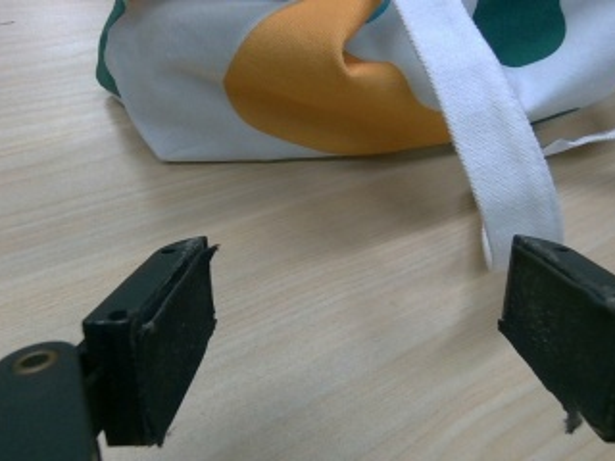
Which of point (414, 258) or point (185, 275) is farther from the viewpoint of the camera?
point (414, 258)

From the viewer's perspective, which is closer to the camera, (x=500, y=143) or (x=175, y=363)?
(x=175, y=363)

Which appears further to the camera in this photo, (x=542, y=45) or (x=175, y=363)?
(x=542, y=45)

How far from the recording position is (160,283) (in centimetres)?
7.6

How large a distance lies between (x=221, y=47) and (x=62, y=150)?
10.0 cm

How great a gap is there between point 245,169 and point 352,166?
0.056 metres

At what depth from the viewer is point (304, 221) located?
191 mm

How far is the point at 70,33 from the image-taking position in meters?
0.267

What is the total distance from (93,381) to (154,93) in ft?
0.486

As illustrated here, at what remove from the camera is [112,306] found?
6.9 centimetres

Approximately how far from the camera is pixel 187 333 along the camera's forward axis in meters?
0.084

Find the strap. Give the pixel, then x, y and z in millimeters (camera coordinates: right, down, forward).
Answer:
(506,145), at (58, -25, 119)

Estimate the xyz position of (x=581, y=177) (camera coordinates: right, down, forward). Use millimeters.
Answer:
(159, -31, 234)

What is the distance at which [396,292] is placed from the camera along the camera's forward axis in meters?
0.172

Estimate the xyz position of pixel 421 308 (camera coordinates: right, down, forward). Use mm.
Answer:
(47, 32, 169)

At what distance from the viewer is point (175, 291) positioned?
7.7cm

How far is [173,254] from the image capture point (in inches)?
3.47

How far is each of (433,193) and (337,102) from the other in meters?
0.081
